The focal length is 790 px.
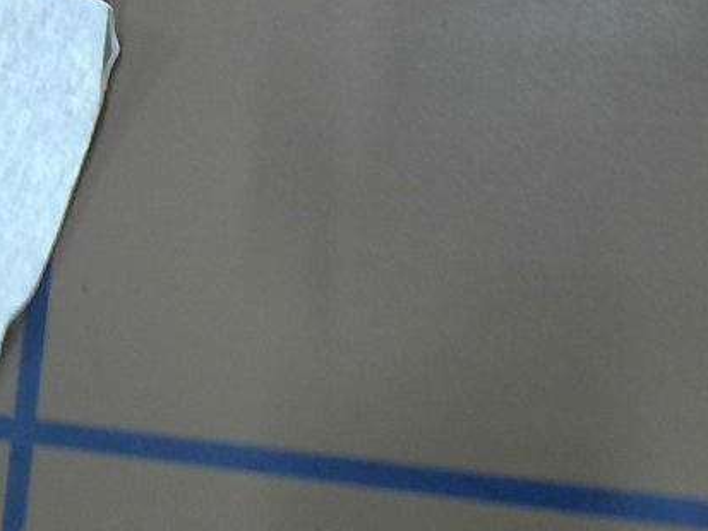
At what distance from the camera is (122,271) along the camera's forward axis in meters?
0.318

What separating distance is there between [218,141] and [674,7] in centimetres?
17.8

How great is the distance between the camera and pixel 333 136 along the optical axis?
305mm

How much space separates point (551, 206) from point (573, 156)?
2.0 centimetres

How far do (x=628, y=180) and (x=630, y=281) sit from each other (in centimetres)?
3.6

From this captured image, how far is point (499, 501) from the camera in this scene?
0.923 ft

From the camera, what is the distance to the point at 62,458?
317 mm

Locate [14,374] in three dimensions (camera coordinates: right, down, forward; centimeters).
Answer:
(-13.7, 4.4, 32.4)

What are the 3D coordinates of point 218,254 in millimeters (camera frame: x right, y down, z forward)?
(-53, -4, 310)

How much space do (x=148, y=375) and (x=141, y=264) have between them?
44 mm

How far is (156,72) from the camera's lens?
1.059 ft

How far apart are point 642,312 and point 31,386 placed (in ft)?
0.778

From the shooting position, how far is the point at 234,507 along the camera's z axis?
11.84 inches

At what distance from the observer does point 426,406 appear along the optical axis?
0.289 metres

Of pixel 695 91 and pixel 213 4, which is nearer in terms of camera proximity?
pixel 695 91

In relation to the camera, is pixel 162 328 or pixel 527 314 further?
pixel 162 328

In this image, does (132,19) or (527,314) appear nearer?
(527,314)

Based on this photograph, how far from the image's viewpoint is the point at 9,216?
12.94 inches

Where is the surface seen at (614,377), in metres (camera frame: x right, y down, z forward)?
(0.091, 0.039, 0.277)

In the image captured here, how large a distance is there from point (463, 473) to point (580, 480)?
1.59 inches

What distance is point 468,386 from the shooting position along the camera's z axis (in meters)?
0.287
